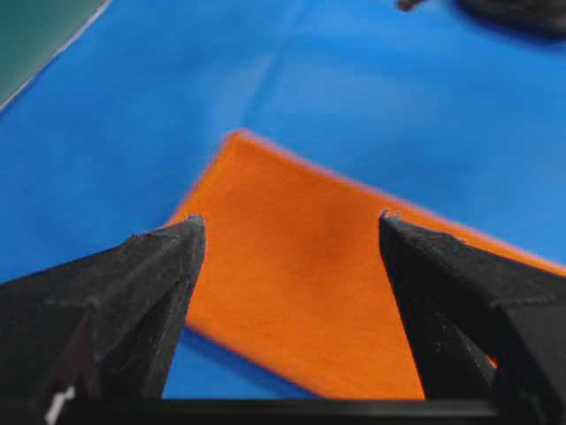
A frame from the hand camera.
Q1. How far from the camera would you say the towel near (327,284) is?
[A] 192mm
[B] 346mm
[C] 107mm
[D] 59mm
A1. B

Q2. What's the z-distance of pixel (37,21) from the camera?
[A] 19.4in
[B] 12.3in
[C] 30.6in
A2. A

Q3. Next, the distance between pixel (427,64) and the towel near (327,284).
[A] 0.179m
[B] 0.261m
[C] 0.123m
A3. B

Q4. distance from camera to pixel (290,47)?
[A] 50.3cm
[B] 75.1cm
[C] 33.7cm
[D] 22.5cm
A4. A

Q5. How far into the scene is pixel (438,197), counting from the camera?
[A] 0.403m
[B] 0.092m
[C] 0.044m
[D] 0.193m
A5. A

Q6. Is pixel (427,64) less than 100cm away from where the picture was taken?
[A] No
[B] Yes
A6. B

